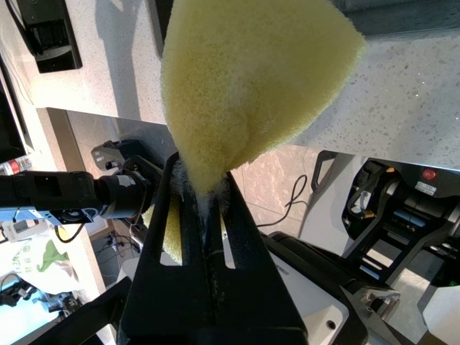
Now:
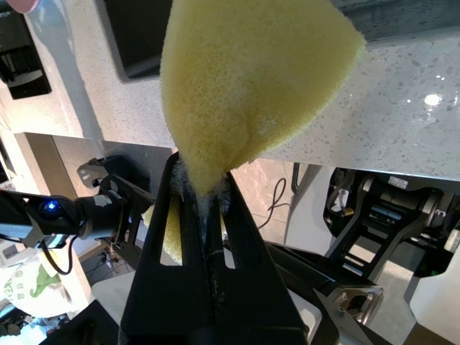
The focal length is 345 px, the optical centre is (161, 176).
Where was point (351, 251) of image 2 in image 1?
[369, 254]
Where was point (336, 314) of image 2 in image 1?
[363, 313]
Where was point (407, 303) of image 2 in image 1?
[420, 311]
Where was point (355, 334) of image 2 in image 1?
[383, 334]
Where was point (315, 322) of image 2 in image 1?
[342, 320]
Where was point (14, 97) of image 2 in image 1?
[40, 71]
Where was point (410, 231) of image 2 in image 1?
[432, 239]
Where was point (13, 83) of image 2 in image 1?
[42, 56]
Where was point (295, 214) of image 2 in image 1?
[312, 213]
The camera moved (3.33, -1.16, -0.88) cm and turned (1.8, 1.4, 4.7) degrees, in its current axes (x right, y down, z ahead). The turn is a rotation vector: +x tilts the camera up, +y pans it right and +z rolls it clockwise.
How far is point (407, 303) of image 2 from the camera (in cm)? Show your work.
In image 1: (420, 311)
Lens distortion: too large to triangulate
Estimated depth ≈ 97.5 cm
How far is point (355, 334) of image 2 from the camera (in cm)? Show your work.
In image 1: (383, 334)
Lens distortion: too large to triangulate
Estimated depth ≈ 40.2 cm
